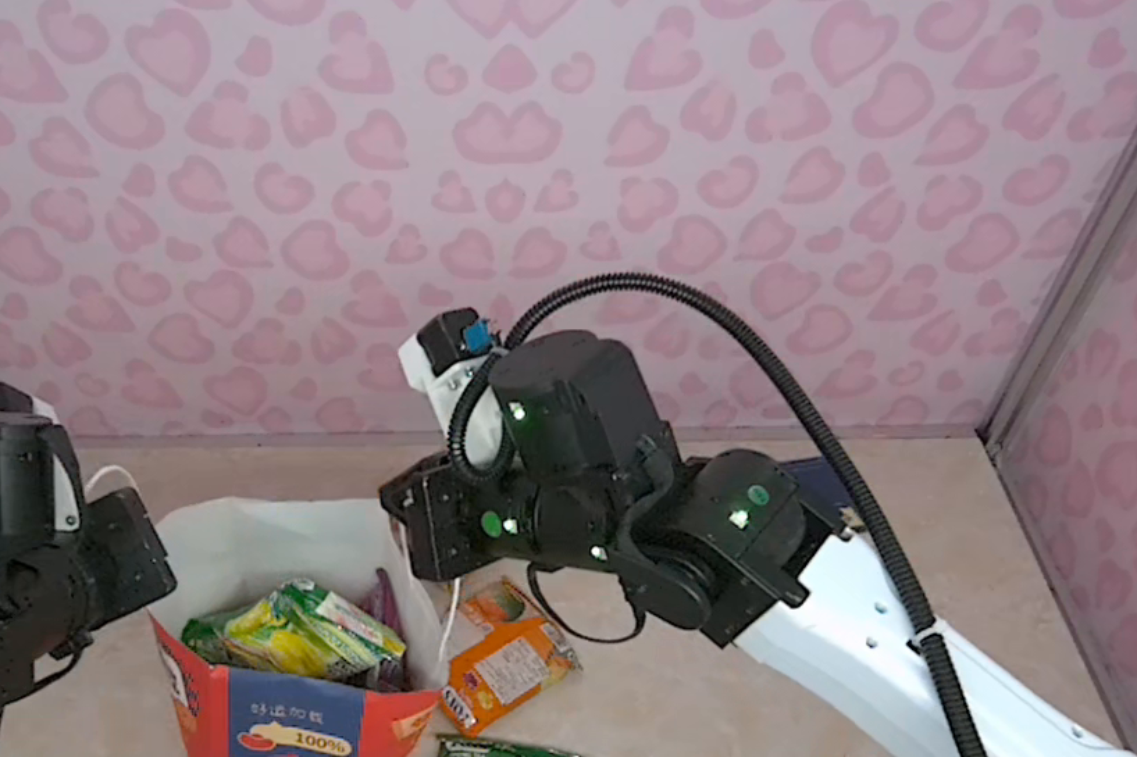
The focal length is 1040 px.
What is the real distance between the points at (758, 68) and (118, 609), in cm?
74.4
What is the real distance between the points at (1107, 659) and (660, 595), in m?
0.851
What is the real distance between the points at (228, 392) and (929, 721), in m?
0.912
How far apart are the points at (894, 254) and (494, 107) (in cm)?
45.6
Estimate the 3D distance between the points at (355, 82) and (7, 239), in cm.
39.1
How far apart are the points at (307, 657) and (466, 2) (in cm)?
57.7
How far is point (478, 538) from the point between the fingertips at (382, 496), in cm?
11.6
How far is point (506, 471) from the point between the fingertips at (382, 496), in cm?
13.3
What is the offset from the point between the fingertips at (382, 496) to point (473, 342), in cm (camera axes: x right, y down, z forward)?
5.7, -8.2, -10.5
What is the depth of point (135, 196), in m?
1.023
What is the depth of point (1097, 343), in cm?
110.6
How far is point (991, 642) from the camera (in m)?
1.056
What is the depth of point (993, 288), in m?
1.119
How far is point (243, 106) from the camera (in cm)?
95.7
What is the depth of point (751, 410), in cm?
124.8
